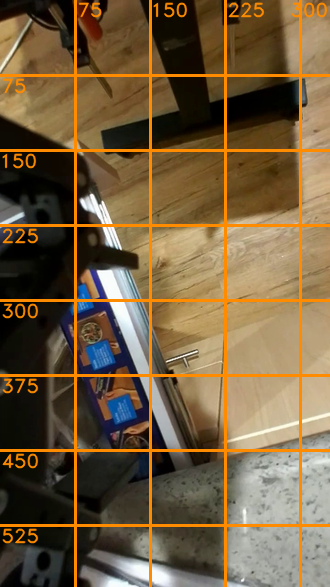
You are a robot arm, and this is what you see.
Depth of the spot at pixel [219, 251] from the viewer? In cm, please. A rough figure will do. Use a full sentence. The camera sees the spot at pixel [219, 251] at a depth of 112cm.
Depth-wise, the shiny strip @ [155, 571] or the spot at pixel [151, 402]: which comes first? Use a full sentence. Of the shiny strip @ [155, 571] and the spot at pixel [151, 402], the one in front from the camera's view is the shiny strip @ [155, 571].
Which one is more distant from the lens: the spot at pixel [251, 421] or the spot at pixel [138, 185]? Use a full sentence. In terms of distance to the camera, between the spot at pixel [251, 421] and the spot at pixel [138, 185] the larger belongs to the spot at pixel [138, 185].
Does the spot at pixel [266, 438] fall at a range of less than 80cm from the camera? Yes
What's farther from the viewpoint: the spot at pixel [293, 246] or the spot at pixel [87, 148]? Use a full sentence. In this photo, of the spot at pixel [293, 246] and the spot at pixel [87, 148], the more distant one is the spot at pixel [293, 246].
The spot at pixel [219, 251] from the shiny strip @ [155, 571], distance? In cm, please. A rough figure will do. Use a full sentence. The segment joining the spot at pixel [219, 251] and the shiny strip @ [155, 571] has a length of 94cm.
